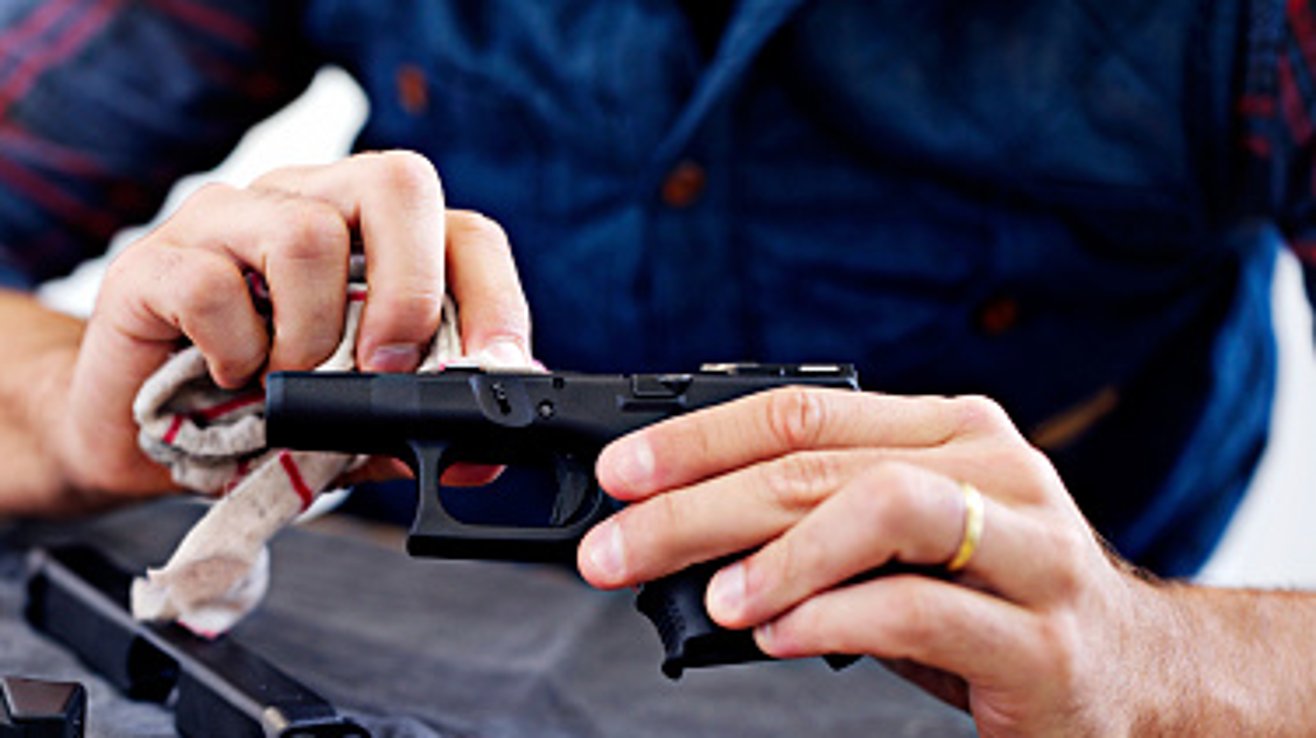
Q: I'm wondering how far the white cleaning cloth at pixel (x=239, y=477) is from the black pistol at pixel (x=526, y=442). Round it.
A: 12 cm
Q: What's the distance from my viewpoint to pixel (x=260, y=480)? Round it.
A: 75 cm
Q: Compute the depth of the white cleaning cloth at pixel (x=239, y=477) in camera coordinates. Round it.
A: 77 cm
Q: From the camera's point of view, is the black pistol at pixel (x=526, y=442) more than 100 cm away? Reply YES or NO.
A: NO
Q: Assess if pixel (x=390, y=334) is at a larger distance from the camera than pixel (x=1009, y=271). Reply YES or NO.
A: NO
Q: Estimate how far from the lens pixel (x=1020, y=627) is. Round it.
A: 67 cm
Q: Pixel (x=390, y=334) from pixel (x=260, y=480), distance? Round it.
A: 6 cm
